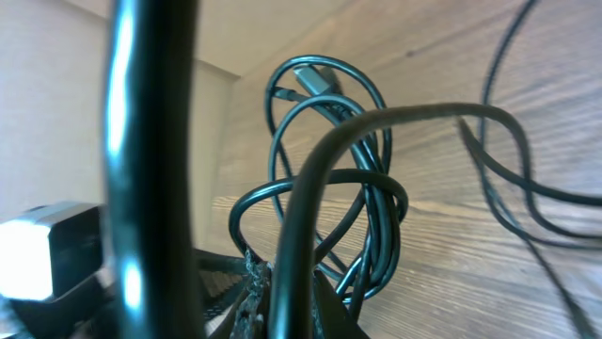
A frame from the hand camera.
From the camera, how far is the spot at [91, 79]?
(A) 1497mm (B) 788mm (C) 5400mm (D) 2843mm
(B) 788mm

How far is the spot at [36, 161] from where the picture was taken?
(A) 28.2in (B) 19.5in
(A) 28.2in

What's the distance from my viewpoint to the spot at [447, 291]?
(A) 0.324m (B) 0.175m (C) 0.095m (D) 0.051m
(A) 0.324m

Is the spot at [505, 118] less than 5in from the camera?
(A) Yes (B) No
(B) No

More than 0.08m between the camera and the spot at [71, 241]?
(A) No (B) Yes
(B) Yes

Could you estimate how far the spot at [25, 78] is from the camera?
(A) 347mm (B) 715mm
(B) 715mm

